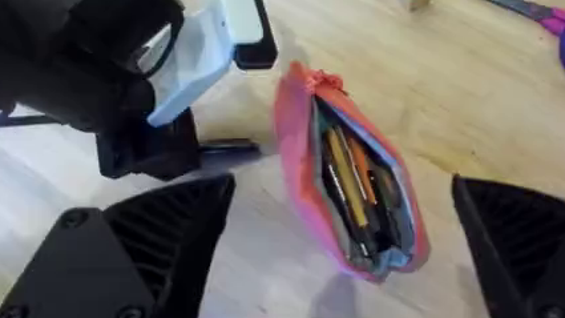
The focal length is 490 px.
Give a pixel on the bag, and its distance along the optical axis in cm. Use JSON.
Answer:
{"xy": [346, 181], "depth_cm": 46.5}

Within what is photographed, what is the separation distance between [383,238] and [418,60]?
0.711 ft

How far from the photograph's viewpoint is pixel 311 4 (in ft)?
1.901

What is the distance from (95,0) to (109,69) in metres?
0.056

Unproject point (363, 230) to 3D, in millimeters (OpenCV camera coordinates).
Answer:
(74, 66, 440)

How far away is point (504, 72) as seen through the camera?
1.676 feet

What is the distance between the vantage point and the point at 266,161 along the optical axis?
1.729ft

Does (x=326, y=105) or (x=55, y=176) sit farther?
(x=55, y=176)

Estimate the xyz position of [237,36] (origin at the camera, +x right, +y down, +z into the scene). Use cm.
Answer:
(-2.9, -8.0, 32.1)

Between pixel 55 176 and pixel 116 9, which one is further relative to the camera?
pixel 55 176

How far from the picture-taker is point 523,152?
0.481 metres

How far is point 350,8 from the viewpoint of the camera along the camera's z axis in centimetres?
56.9

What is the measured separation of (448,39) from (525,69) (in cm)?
9.2

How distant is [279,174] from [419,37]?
0.736 ft

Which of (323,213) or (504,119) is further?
(504,119)

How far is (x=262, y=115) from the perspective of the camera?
21.46 inches

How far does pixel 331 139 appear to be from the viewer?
0.481m

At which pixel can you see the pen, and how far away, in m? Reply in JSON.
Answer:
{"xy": [230, 149], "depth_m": 0.529}

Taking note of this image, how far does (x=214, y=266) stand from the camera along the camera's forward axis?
0.503m
